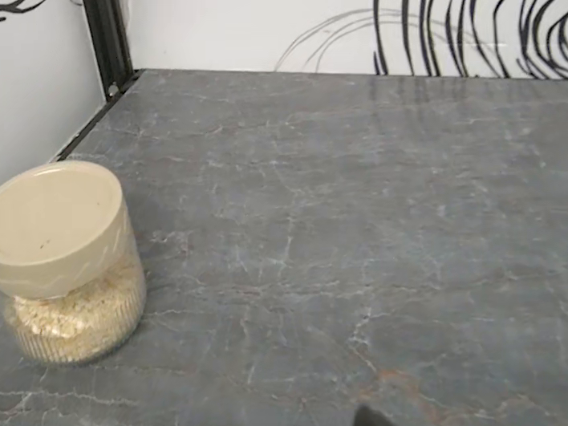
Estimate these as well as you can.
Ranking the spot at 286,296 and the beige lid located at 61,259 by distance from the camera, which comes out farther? The spot at 286,296.
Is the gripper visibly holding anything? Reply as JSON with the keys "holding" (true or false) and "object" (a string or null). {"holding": false, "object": null}
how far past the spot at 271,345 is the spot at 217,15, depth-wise 0.263 metres.
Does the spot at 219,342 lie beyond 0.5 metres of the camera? No.
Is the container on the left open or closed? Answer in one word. Closed
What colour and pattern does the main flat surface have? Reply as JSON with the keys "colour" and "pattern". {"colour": "grey", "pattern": "marble-like veins"}
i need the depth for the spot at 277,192 0.385 metres.
